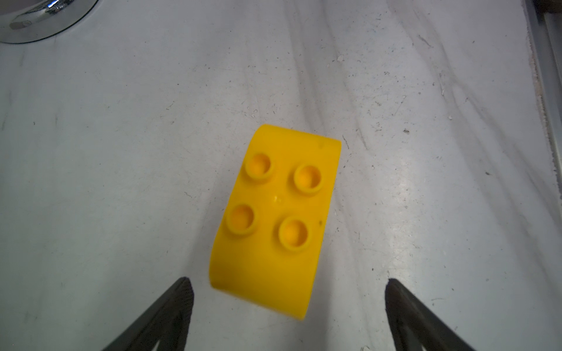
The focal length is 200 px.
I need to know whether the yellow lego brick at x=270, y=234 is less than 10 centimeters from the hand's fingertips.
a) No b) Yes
b)
